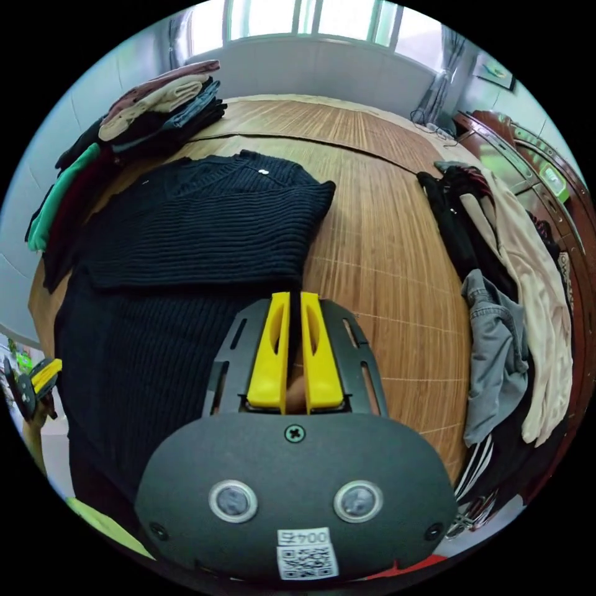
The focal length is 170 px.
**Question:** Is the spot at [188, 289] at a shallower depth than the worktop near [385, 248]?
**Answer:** yes

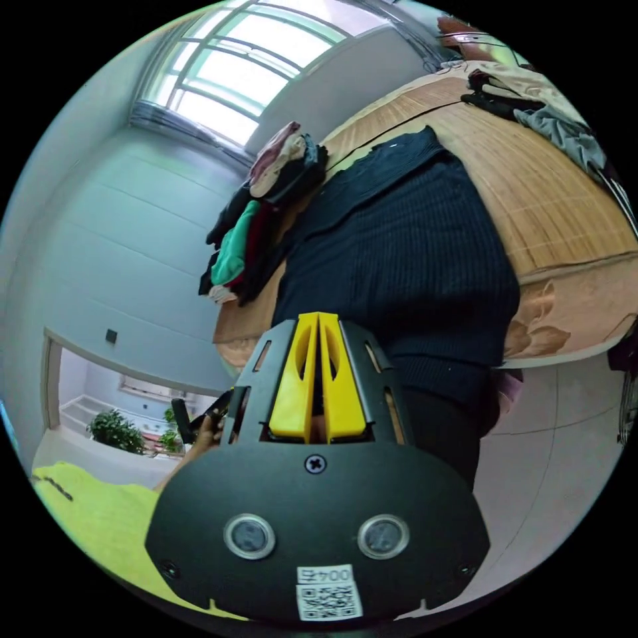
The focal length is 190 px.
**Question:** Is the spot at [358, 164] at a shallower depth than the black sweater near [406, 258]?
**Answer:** no

